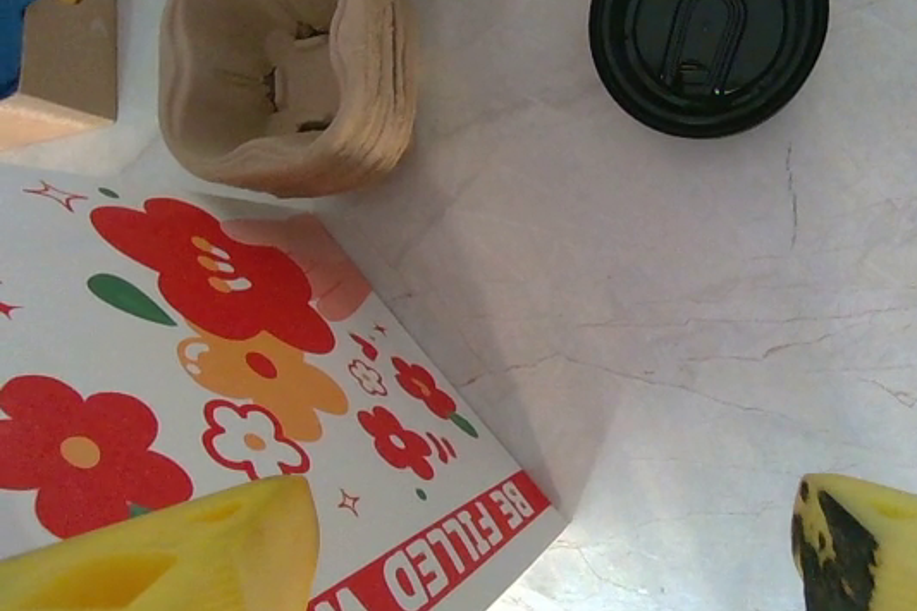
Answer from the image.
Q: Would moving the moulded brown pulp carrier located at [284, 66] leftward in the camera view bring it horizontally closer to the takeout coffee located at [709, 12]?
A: no
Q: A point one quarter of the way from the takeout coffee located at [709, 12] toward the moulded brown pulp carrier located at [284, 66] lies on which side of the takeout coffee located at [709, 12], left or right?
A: left
